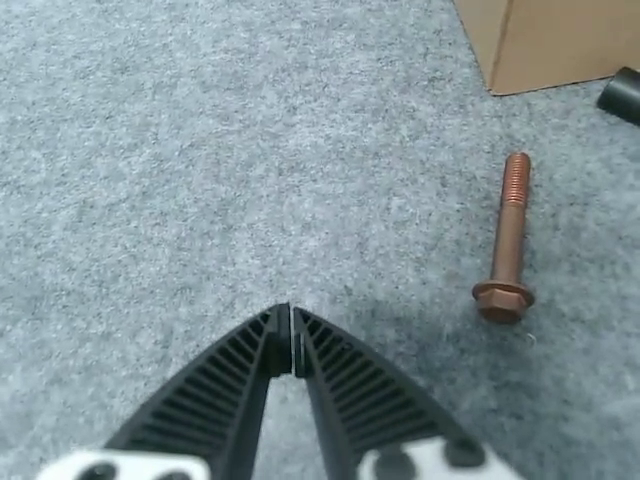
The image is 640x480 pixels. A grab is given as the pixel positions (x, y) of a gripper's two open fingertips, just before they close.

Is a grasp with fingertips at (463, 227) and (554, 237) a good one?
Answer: Yes

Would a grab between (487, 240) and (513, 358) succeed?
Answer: No

